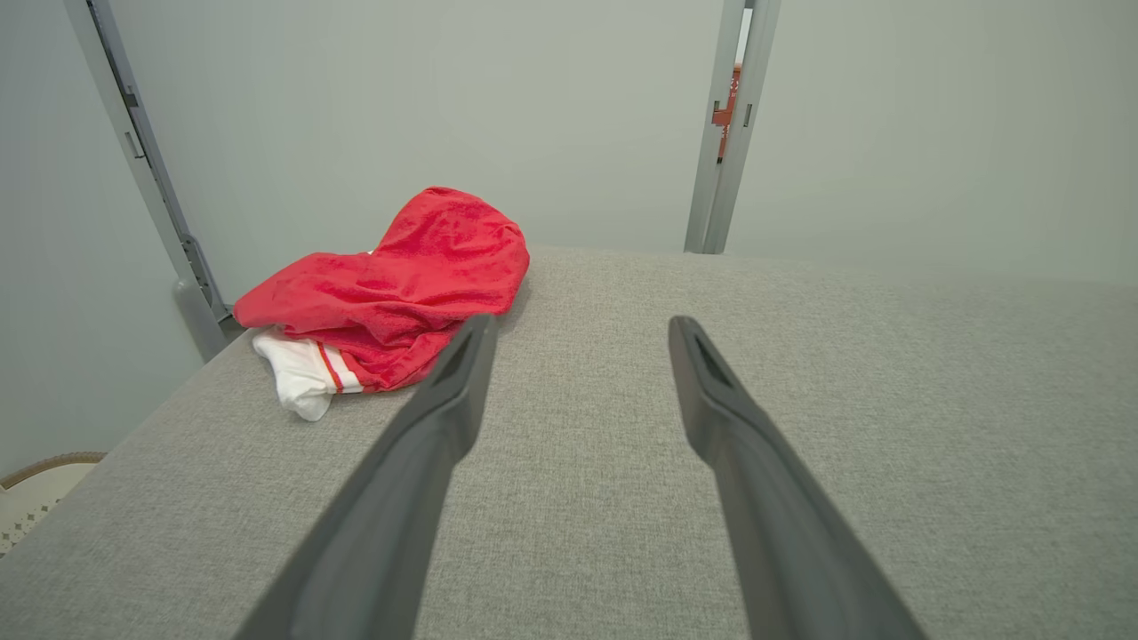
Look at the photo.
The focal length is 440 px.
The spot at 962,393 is 0 mm above the table.
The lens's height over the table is 206 mm.
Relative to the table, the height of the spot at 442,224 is 47 mm.
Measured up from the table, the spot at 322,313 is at 36 mm.
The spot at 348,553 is 150 mm above the table.
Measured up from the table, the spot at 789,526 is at 148 mm.
